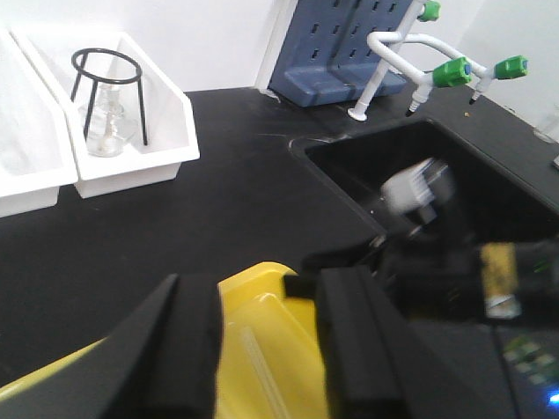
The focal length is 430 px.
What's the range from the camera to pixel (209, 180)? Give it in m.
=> The depth is 0.647 m.
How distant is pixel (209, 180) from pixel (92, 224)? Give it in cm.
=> roughly 18.6 cm
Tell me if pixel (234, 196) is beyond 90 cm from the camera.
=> no
